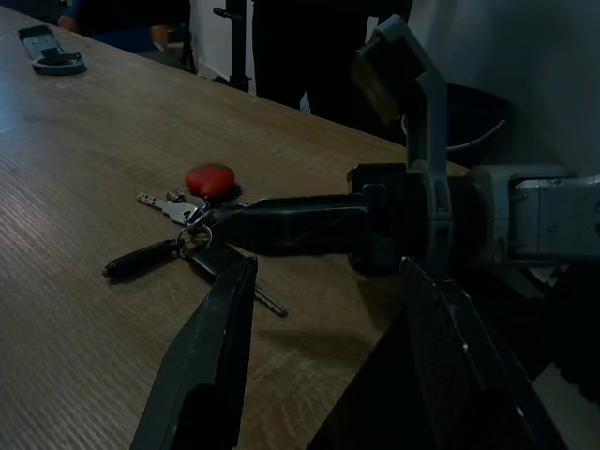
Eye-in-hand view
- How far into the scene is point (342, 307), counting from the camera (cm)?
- 23.0 centimeters
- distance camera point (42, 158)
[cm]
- 33.9 centimeters
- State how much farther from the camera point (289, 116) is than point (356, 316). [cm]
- 26.3 centimeters
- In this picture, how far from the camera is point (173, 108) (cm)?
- 47.1 centimeters
